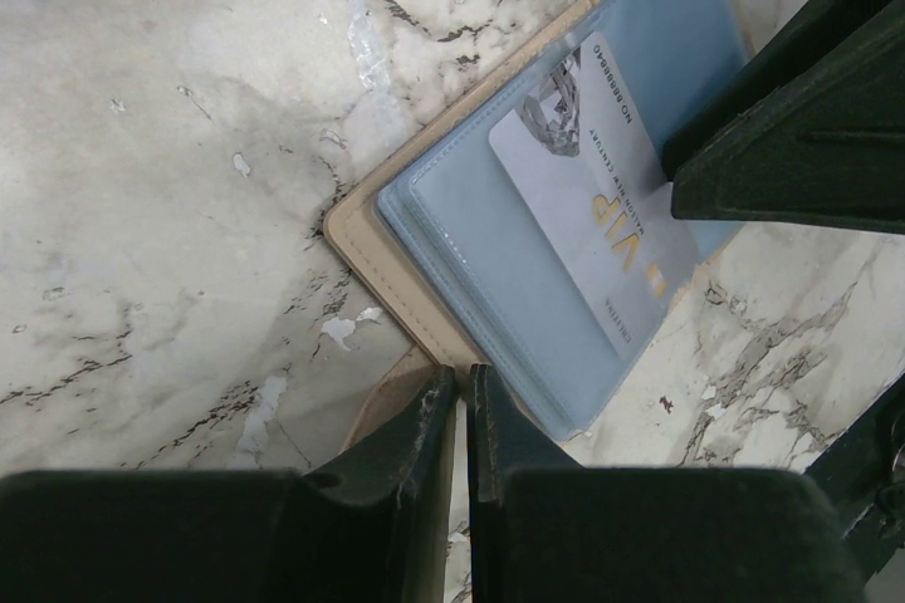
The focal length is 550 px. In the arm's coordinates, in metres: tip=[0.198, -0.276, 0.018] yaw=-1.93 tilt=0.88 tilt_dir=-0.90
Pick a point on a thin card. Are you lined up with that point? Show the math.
Thin card: at (571, 141)
Where the gripper would land if it went straight down: (454, 371)
Error right in the picture ≈ 0.031 m
Error up in the picture ≈ 0.065 m
Picture right, in the arm's axes = (cos(yaw), sin(yaw)) = (cos(-1.93), sin(-1.93)) = (-0.352, -0.936)
Picture up, in the arm's axes = (-sin(yaw), cos(yaw)) = (0.936, -0.352)
Move = error right × picture right + error up × picture up = 0.031 × (-0.352, -0.936) + 0.065 × (0.936, -0.352) = (0.050, -0.052) m
Target = tip + move = (0.198, -0.276) + (0.050, -0.052) = (0.248, -0.328) m
Length of the move = √(0.050² + (-0.052)²) = 0.072 m
Lined up (within 0.02 m)? 0.072 ≥ 0.02, so no
